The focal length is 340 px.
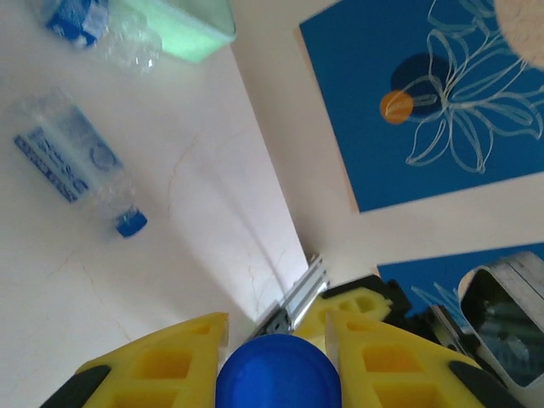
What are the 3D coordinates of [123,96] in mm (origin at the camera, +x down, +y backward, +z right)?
(-141, -438, -196)

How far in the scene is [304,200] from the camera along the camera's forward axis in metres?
0.79

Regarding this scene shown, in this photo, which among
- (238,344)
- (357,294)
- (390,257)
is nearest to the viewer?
(357,294)

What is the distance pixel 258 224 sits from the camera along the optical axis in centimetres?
62.6

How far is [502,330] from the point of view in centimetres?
14.5

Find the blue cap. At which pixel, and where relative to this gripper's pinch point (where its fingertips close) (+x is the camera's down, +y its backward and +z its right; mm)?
[279, 374], offset (4, 17, 0)

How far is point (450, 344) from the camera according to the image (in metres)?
0.18

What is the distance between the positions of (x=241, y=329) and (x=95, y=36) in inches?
17.28

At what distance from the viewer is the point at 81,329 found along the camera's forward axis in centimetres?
33.1

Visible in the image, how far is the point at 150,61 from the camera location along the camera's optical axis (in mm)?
431

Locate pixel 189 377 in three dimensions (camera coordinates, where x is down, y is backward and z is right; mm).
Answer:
(32, -60, -15)

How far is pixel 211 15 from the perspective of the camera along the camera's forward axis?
492 mm

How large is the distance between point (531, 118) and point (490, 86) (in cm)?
8.5

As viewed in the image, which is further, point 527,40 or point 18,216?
point 527,40

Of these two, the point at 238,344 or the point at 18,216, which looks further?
the point at 238,344

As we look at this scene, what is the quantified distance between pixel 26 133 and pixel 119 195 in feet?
0.32

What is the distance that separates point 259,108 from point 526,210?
56.6 cm

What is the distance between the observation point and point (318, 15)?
2.164 feet
